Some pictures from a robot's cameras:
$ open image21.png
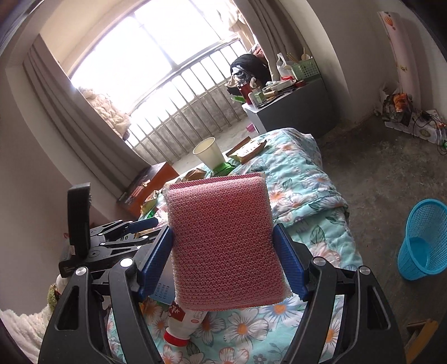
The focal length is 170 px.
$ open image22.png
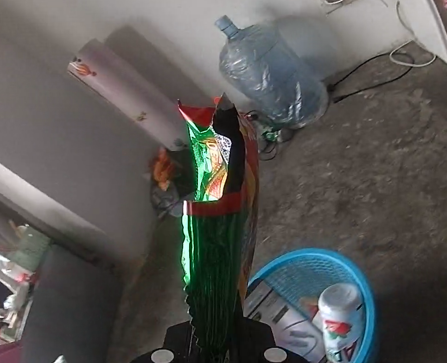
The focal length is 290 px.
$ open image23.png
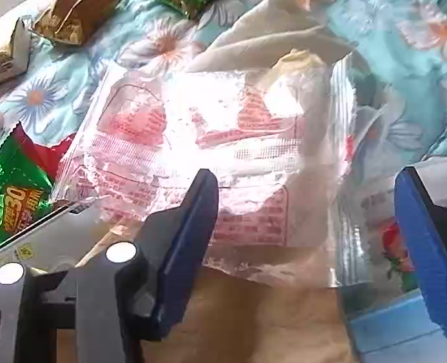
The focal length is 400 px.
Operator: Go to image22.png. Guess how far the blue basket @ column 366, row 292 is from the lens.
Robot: Approx. 0.32 meters
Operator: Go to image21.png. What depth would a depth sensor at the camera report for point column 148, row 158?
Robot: Approx. 2.54 meters
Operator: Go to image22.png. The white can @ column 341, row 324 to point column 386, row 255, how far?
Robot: Approx. 0.30 meters
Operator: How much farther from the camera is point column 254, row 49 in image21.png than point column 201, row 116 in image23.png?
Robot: 1.19 meters
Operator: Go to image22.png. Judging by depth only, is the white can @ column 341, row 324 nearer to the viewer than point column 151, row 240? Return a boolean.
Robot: True
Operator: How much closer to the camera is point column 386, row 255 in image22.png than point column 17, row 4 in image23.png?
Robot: 0.70 meters
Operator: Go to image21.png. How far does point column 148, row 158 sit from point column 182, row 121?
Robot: Approx. 0.81 meters
